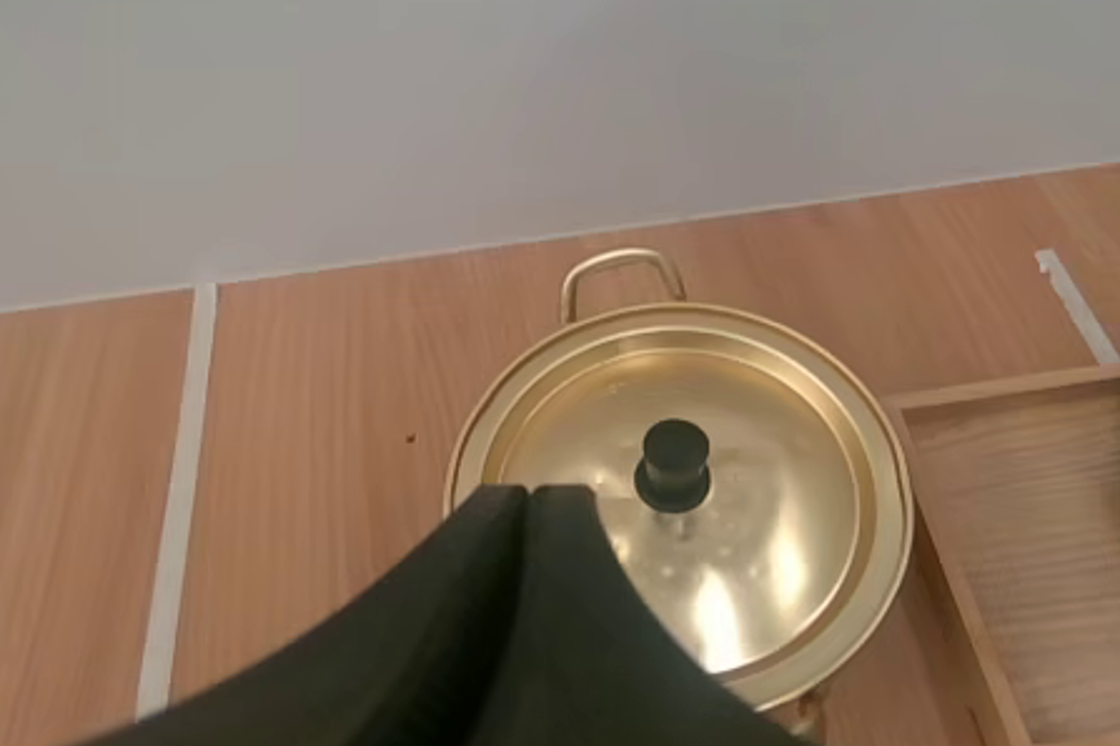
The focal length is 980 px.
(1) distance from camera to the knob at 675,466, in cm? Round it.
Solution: Maybe 33 cm.
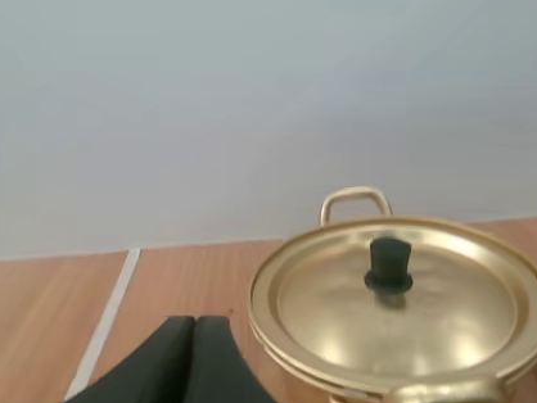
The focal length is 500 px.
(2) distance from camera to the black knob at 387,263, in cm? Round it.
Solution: Maybe 28 cm.
